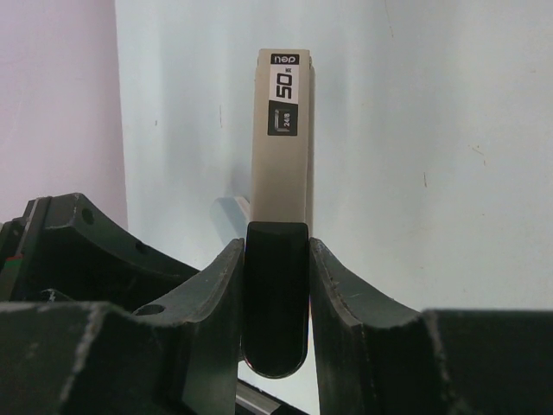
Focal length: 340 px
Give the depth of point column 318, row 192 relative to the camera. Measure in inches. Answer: Approximately 12.4 inches.
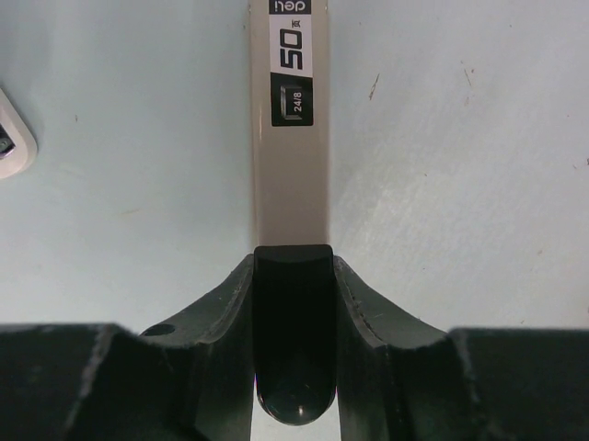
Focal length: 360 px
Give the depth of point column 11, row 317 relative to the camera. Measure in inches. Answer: Approximately 7.3 inches.
